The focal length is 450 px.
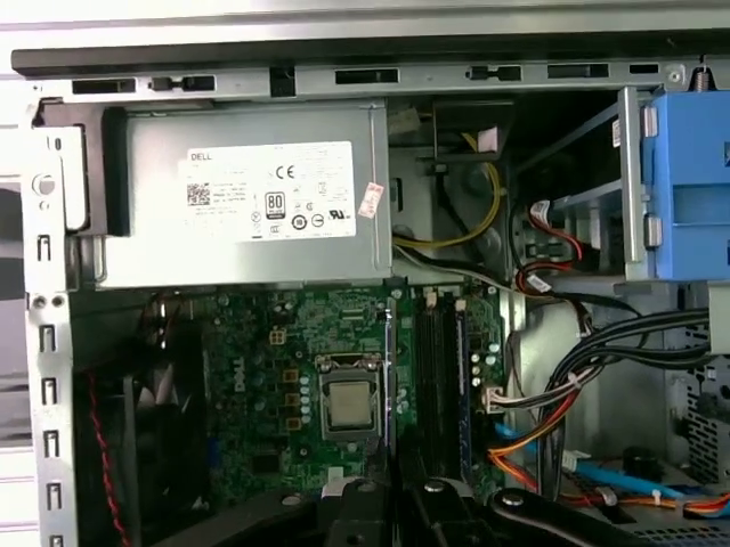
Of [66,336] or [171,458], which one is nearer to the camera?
[66,336]

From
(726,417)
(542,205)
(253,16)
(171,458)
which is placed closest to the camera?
(253,16)

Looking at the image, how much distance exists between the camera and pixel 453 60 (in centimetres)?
19.2

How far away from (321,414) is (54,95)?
0.254m

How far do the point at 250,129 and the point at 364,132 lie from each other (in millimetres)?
51

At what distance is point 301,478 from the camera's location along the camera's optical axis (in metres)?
0.345

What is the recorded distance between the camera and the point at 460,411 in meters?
0.325

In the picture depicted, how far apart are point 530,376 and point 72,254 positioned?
323 mm

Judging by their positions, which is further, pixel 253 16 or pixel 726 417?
pixel 726 417

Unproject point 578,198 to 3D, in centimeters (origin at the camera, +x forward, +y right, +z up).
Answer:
(25.5, 12.2, 4.6)

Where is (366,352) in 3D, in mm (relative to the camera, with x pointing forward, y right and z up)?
(345, 2, -56)

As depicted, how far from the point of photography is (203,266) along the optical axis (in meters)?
0.202

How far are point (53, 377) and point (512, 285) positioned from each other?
0.927 feet

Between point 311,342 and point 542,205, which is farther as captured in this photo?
point 311,342

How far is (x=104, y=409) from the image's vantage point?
0.200 m

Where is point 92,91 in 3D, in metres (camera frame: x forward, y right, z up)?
(0.191, -0.115, 0.080)

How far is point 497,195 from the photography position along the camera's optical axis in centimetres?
29.6

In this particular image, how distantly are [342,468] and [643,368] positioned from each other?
259 mm

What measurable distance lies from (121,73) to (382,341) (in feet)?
0.778

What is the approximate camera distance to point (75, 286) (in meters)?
0.194

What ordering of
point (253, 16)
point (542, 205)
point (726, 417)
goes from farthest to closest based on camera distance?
point (726, 417) → point (542, 205) → point (253, 16)

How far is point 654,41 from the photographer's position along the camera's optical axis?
0.190m

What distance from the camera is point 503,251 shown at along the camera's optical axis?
0.356 m
